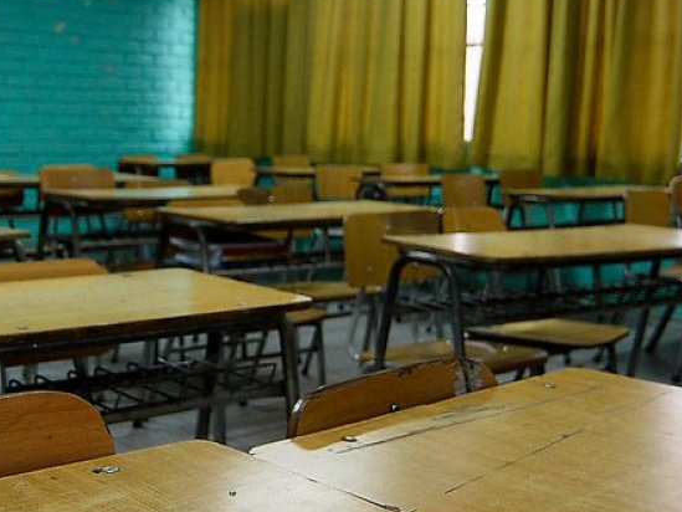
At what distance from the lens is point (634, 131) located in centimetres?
701

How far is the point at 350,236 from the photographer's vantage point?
3.98 metres

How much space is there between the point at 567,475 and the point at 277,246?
10.7 ft

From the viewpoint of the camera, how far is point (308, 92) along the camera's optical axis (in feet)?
29.7

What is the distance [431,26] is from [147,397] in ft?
20.6

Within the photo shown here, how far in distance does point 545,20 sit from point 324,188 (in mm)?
1858

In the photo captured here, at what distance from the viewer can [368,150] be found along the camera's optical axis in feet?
28.1

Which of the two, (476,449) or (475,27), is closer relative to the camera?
(476,449)

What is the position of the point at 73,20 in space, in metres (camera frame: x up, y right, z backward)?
(2.06, -2.34, -9.30)

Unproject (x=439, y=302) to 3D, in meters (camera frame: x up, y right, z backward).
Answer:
(-0.15, 0.30, -3.53)

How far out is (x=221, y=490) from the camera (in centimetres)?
108

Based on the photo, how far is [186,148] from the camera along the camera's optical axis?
10270 millimetres

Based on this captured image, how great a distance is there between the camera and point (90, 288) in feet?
7.71

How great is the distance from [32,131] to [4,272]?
277 inches

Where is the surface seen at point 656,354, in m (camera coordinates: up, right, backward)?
(-0.48, 1.51, -5.58)

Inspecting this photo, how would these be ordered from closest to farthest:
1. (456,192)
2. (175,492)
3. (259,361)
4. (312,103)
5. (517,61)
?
1. (175,492)
2. (259,361)
3. (456,192)
4. (517,61)
5. (312,103)

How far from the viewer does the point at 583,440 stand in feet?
4.60

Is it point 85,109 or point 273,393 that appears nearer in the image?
point 273,393

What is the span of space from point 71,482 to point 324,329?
16.1 feet

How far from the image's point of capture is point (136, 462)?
3.80 feet

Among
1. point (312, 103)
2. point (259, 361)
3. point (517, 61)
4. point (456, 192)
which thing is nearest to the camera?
point (259, 361)

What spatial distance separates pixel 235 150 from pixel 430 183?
124 inches

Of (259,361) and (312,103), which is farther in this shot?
(312,103)
